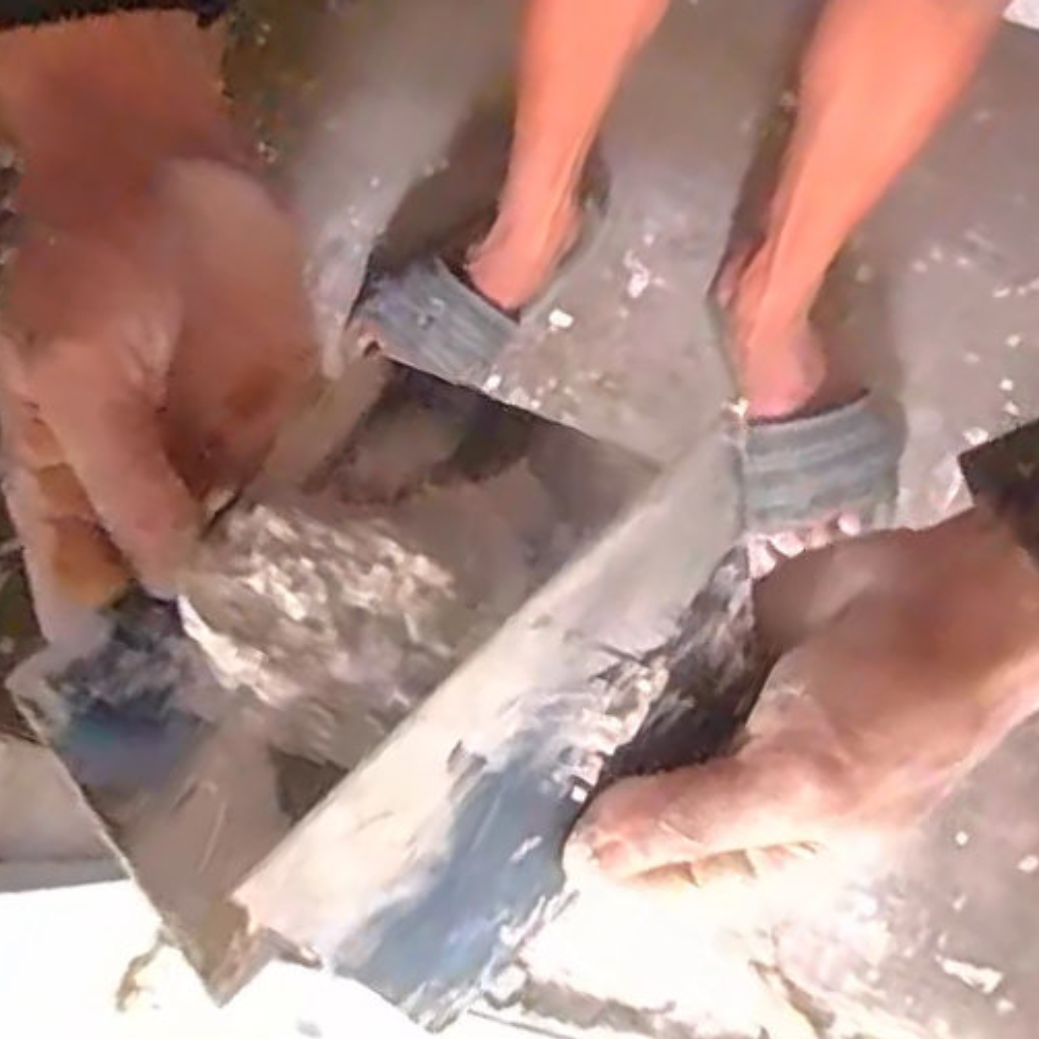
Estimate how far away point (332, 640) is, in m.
0.27
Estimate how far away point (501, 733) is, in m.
0.28
